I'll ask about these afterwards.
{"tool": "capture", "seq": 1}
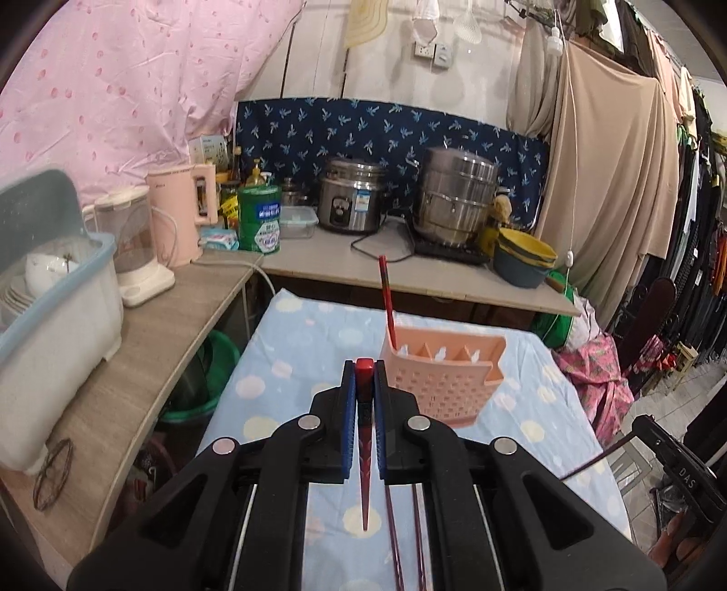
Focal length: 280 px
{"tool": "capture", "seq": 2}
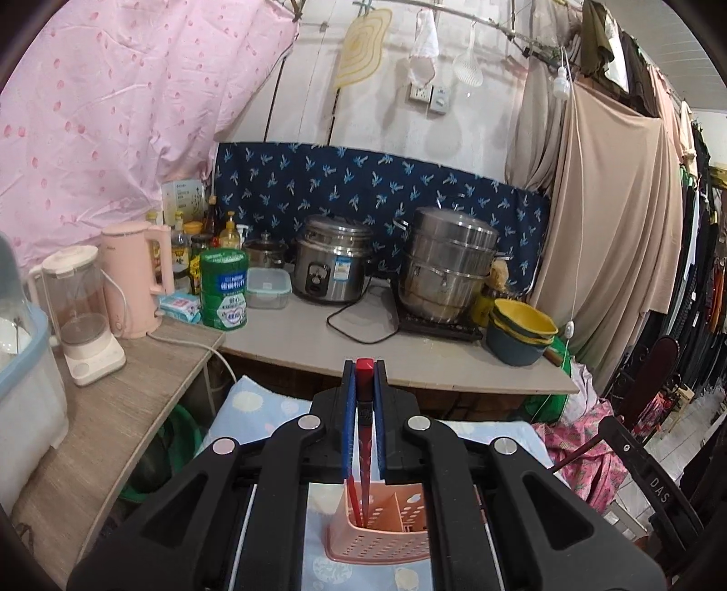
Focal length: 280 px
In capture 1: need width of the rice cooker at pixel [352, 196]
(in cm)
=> Roughly 22.4 centimeters.
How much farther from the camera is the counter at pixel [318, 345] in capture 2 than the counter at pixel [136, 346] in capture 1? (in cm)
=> 33.4 centimeters.
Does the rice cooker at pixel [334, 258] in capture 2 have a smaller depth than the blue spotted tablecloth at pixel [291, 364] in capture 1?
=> No.
